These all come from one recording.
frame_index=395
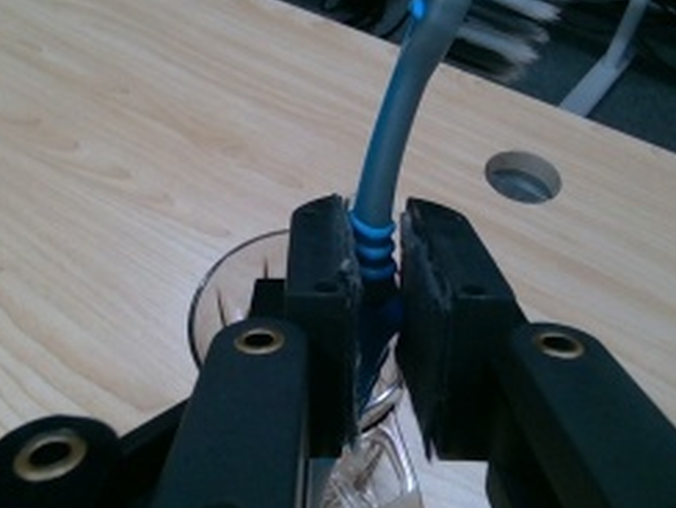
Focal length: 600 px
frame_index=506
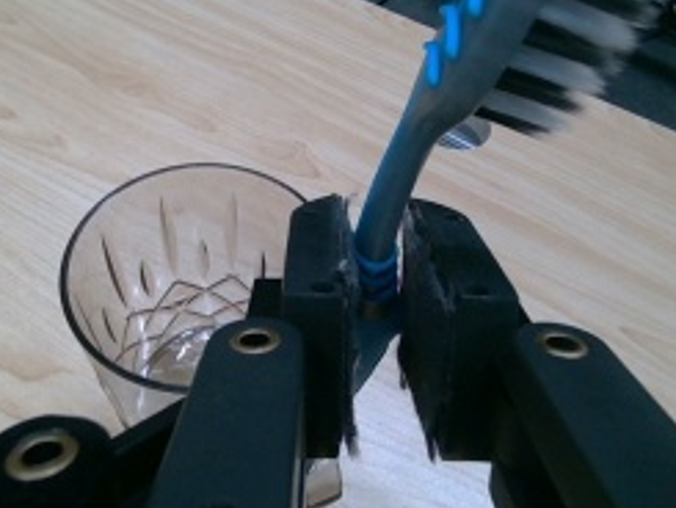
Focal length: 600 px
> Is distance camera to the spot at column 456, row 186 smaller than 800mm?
yes
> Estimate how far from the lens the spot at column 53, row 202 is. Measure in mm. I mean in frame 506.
298
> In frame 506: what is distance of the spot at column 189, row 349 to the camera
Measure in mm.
260
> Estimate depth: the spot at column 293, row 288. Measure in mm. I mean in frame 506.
79
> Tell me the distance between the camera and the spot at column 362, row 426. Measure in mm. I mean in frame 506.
251
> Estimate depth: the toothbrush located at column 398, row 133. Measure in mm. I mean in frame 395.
91
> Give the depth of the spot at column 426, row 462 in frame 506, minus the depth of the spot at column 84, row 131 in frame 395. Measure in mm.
-162
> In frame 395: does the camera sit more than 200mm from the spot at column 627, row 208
yes
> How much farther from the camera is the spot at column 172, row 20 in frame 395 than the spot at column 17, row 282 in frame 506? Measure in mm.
234
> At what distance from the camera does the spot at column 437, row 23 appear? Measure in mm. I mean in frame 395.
83
